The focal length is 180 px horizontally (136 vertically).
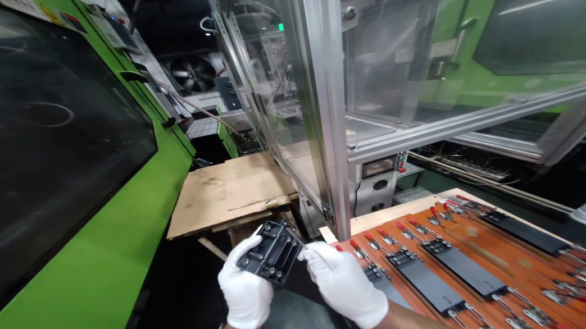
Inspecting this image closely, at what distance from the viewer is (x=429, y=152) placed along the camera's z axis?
1915mm

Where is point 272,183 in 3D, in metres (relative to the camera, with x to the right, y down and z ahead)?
(-0.091, 0.109, 0.768)

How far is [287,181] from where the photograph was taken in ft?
2.521

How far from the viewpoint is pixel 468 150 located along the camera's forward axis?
164.0cm

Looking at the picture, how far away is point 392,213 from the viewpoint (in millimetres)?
883

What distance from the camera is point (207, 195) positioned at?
2.566 ft

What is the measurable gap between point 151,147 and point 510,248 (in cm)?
158.8

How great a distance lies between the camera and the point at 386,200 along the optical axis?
1319 millimetres

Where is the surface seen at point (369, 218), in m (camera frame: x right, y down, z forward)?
(0.371, 0.348, 0.870)

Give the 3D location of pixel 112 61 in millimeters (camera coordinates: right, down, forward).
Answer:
(-838, -635, 806)

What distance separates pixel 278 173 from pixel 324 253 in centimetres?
60.8

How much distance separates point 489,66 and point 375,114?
730 millimetres

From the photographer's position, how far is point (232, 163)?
39.98 inches

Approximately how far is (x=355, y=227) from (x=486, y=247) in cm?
45.7

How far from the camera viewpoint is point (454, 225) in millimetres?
767

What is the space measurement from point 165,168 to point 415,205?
1.244 meters

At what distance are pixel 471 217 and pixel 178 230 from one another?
120.0cm

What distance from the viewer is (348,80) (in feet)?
3.605
